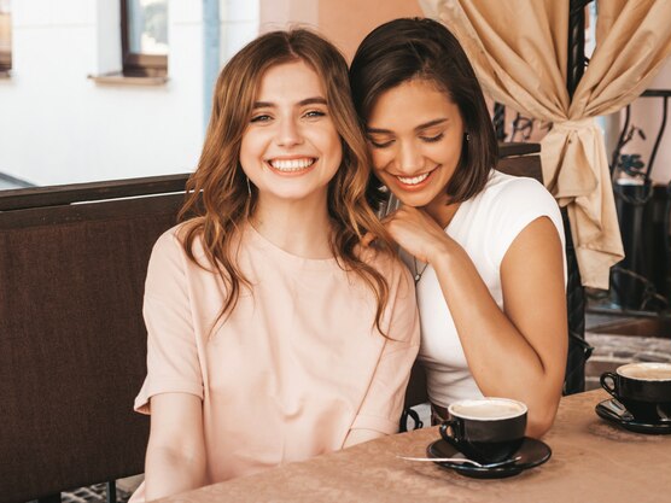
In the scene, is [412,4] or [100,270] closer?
[100,270]

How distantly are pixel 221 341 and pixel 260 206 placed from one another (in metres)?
0.29

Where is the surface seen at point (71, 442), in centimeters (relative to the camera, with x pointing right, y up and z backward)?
(-53, -38, -228)

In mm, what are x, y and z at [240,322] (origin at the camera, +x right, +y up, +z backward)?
(-160, -120, -1928)

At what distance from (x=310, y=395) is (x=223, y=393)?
15 centimetres

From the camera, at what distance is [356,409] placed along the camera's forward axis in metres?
1.94

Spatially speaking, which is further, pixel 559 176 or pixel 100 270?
pixel 559 176

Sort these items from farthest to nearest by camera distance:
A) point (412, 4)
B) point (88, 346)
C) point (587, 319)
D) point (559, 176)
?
point (587, 319) > point (412, 4) > point (559, 176) > point (88, 346)

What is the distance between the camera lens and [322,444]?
194 centimetres

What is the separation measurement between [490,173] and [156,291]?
2.38 ft

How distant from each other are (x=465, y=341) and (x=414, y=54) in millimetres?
539

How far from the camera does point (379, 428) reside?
6.34 feet

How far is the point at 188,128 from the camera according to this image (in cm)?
736

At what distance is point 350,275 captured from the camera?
2.03m

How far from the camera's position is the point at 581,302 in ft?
10.6

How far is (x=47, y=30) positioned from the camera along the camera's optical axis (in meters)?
8.97

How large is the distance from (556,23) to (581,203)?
48 centimetres

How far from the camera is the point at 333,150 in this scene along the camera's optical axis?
6.50 feet

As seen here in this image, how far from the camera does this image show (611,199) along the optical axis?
3.01 metres

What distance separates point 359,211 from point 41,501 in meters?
0.89

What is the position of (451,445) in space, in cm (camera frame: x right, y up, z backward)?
(15, -25, -149)

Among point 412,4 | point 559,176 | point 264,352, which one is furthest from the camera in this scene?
point 412,4

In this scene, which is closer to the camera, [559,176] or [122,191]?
[122,191]
